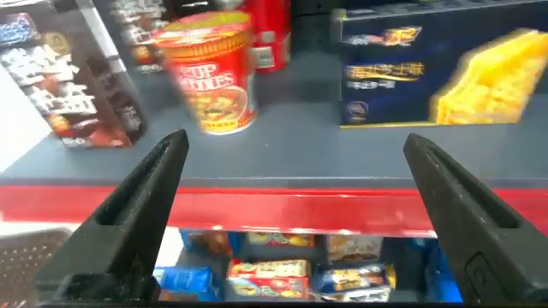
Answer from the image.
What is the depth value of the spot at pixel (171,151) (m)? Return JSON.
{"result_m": 0.106}
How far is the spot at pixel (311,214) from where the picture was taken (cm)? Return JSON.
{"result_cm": 24.1}
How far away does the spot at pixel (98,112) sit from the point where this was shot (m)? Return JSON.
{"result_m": 0.285}
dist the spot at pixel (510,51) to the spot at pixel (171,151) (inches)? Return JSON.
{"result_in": 10.6}
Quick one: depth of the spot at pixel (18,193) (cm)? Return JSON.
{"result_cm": 30.2}
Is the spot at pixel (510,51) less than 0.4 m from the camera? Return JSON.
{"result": true}
